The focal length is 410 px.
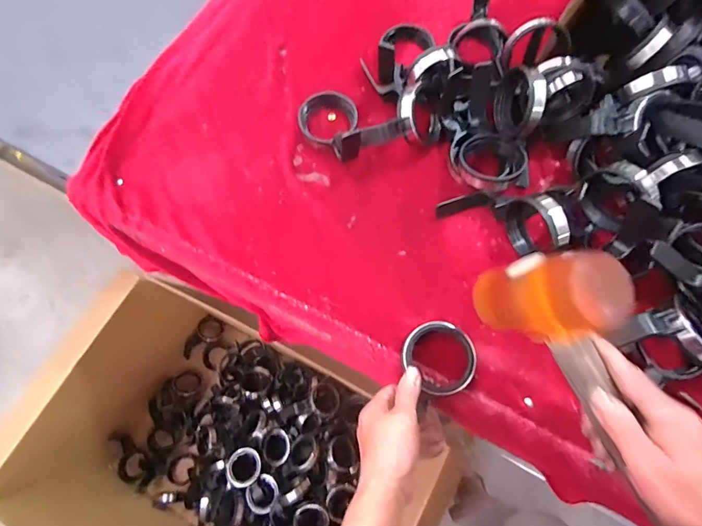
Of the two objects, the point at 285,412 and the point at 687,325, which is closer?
the point at 687,325

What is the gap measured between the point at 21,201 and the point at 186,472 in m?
0.97

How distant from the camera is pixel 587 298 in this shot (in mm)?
271

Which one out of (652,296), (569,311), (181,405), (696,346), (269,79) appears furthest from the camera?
(181,405)

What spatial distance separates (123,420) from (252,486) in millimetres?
384

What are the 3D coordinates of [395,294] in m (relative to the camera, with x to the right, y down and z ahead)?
(0.049, 0.035, 0.444)

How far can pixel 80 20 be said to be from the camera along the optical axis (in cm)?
106.5

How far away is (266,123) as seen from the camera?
0.52 m

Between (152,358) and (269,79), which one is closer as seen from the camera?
(269,79)

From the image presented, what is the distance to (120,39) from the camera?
1144 millimetres

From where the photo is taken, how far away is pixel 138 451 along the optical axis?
3.315 ft

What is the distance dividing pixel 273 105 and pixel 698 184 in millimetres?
495

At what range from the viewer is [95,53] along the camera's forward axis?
3.686ft

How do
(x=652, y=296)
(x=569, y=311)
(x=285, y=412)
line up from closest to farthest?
(x=569, y=311), (x=652, y=296), (x=285, y=412)

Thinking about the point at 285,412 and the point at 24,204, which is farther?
the point at 24,204

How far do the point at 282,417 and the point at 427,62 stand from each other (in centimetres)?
80.3

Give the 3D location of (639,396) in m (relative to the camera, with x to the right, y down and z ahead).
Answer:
(0.202, 0.094, 0.284)

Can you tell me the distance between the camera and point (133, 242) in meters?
0.48

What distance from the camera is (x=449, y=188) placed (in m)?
0.49

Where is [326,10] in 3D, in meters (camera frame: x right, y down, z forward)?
(-0.035, -0.364, 0.584)

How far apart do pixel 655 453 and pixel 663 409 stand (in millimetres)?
30

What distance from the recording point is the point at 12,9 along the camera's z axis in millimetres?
960

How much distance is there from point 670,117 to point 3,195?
1.63m
